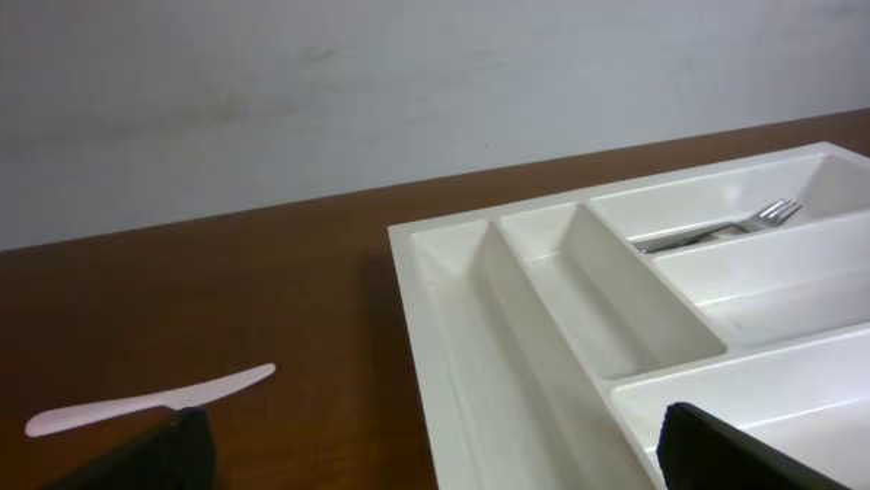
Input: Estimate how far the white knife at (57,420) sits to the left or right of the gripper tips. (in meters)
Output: left by 0.276 m
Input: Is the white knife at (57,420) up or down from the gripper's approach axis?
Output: down
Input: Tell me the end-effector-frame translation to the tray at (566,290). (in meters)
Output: right by 0.105 m, down by 0.122 m, forward by 0.275 m
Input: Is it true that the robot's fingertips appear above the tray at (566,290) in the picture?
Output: no
